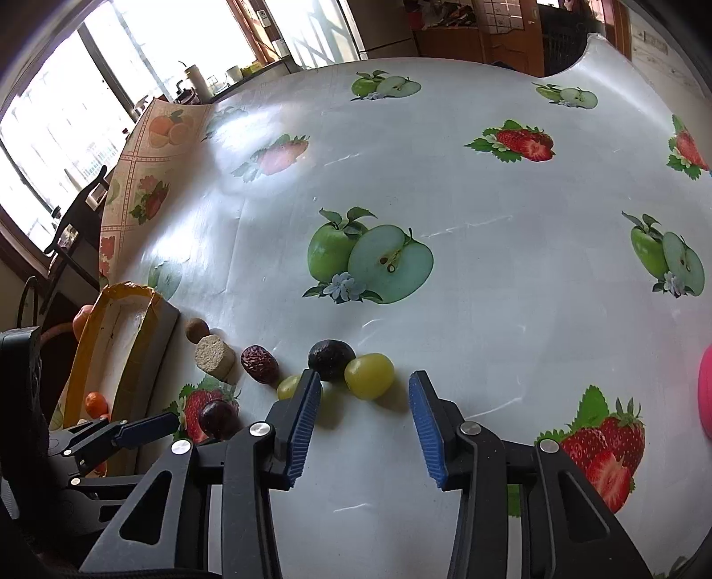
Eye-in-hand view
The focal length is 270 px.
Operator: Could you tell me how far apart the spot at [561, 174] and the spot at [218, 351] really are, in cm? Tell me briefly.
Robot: Going straight from the spot at [561, 174] to the spot at [218, 351] covers 31.3 cm.
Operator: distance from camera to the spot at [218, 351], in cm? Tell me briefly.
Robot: Seen from the camera, the spot at [218, 351] lies at a depth of 18.1 cm.
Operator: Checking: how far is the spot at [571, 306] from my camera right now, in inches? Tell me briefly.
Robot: The z-distance from the camera to the spot at [571, 306] is 5.1 in.
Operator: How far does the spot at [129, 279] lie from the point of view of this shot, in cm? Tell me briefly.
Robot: In camera coordinates, the spot at [129, 279] has a depth of 30.3 cm.
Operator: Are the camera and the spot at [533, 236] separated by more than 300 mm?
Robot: no
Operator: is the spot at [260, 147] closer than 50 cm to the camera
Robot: yes
